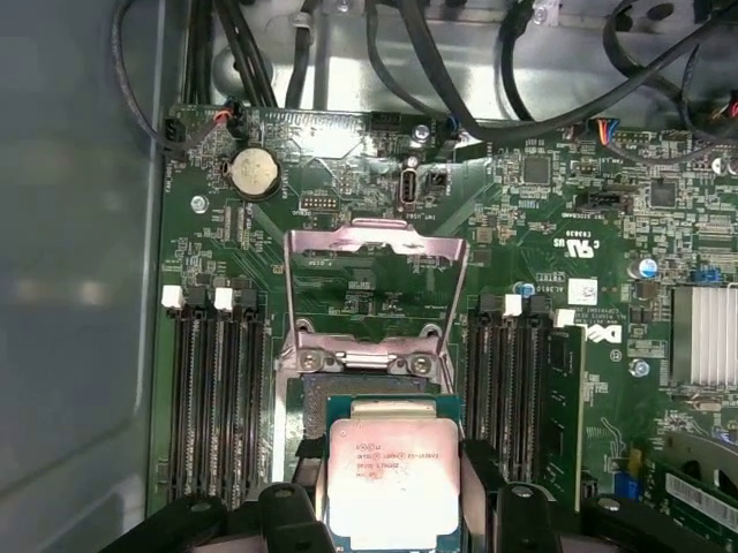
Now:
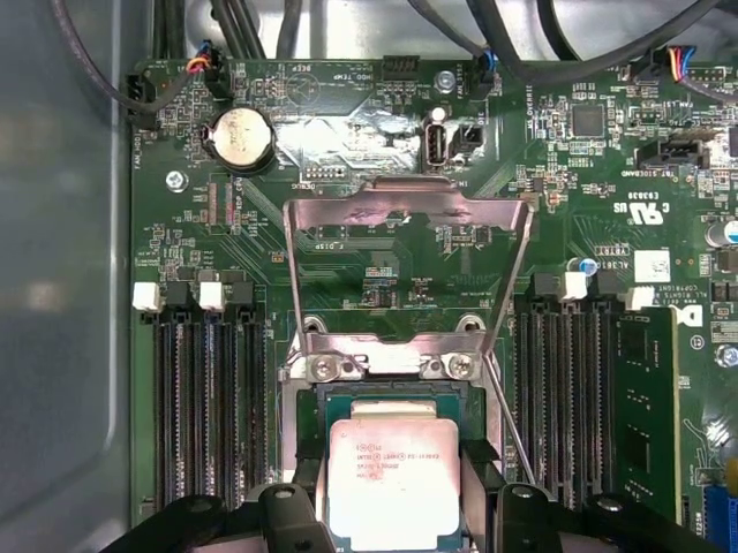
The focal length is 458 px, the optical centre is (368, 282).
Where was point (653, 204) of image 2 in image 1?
[586, 241]
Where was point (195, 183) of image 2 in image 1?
[214, 206]
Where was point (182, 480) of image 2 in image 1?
[192, 446]
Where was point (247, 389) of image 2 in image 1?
[247, 375]
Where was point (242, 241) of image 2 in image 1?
[250, 255]
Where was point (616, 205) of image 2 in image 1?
[556, 240]
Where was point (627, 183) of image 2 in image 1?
[566, 223]
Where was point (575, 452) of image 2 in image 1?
[511, 439]
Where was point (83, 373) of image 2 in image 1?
[120, 355]
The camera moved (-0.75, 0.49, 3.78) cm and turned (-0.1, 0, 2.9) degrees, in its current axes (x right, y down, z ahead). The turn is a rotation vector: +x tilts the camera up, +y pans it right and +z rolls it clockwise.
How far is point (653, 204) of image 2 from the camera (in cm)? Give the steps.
Same point in image 1: (586, 241)
Lens distortion: small
With the camera's turn undone = (586, 241) rotated by (0.1, 0, -2.9) degrees = (584, 229)
Parallax in x = 584 - 653 = -69 px
Pixels from centre = 584 - 368 = 216 px
Depth = (focal length * move right - pixels from centre * move ahead) / parallax = (458 * (-0.75) - 216 * 3.78) / (-69) = (-343.5 - 816.48) / (-69) = -1159.98 / (-69) = 16.8 cm
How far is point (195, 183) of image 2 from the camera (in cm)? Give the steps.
Same point in image 1: (214, 206)
Lens distortion: small
With the camera's turn undone = (214, 206) rotated by (0.1, 0, -2.9) degrees = (210, 213)
Parallax in y = 213 - 183 = 30 px
Pixels from centre = 213 - 282 = -69 px
Depth = (focal length * move down - pixels from centre * move ahead) / parallax = (458 * 0.49 - (-69) * 3.78) / 30 = (224.42 - (-260.82)) / 30 = 485.24 / 30 = 16.2 cm
